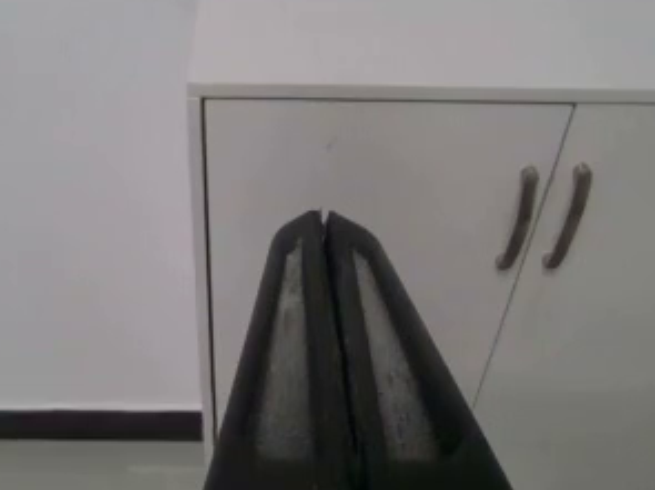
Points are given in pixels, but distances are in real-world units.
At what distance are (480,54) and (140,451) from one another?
0.85 m

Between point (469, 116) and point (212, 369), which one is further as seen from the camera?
point (212, 369)

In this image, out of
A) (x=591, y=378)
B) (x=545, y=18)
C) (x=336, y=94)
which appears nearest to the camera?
(x=336, y=94)

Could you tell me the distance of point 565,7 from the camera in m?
0.59

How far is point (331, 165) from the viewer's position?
497 millimetres

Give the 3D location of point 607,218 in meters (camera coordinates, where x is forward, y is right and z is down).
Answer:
(0.560, 0.206, -0.019)

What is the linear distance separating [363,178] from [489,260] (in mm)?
134

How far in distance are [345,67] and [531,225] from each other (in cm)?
18.9

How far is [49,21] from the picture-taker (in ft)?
2.29

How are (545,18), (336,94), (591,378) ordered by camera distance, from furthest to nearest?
(591,378) → (545,18) → (336,94)

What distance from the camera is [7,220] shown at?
2.762 feet

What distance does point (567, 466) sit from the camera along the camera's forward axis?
0.78 metres

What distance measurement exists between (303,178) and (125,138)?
36.0cm

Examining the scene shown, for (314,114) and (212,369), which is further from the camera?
(212,369)

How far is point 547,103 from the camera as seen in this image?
0.49 metres

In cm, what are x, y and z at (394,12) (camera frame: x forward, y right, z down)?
(55.7, 4.9, -17.4)

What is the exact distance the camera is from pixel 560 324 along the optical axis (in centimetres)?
63.1

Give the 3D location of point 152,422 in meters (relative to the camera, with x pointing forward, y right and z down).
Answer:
(1.098, -0.271, 0.274)

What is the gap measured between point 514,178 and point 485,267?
0.09 m

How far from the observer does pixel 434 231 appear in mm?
549

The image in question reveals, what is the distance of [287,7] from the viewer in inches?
21.63

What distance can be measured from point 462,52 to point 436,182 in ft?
0.30
